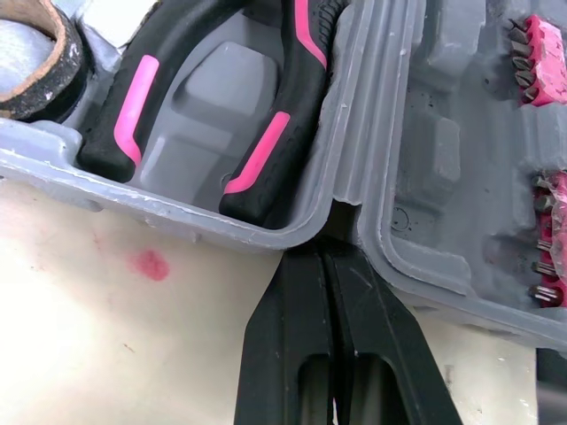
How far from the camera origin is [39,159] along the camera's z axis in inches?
2.71

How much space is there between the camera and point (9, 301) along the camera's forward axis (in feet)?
0.277

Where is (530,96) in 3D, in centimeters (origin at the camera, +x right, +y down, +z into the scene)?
(9.5, -4.6, 13.5)

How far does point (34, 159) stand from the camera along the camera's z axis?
0.226 feet

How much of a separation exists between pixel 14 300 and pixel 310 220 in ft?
0.248

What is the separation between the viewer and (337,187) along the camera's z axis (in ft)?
0.266

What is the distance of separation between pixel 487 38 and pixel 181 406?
17.6 centimetres

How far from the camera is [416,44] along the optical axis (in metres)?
0.109

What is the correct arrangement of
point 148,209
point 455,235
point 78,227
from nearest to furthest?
point 148,209, point 78,227, point 455,235

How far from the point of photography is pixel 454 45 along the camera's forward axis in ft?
0.403

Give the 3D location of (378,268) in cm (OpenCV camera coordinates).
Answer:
(2.0, 1.2, 7.7)

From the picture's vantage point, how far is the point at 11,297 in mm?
85

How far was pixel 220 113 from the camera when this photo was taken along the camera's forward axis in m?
0.101

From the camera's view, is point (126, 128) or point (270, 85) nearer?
point (126, 128)

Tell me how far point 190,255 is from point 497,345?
0.097 meters

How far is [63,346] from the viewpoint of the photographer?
84 mm

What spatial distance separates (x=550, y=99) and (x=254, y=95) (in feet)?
0.364

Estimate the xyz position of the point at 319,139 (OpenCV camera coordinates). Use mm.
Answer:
(8, -19, 90)

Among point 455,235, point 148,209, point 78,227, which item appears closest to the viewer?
point 148,209

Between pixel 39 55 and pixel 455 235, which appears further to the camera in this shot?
pixel 455 235

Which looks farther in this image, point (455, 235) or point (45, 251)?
point (455, 235)
